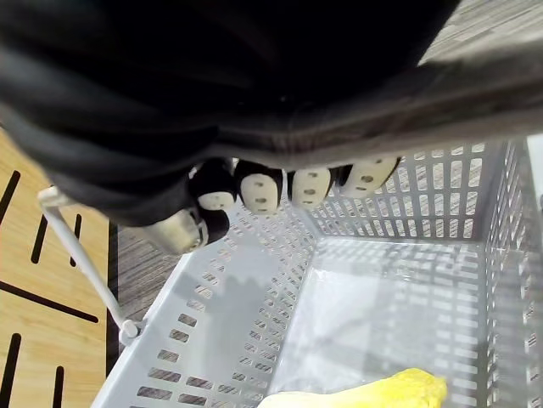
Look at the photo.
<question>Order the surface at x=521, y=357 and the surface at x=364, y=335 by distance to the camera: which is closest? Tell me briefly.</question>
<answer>The surface at x=521, y=357, by the look of it.</answer>
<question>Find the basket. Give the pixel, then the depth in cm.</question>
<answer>x=406, y=187, 25.6 cm</answer>
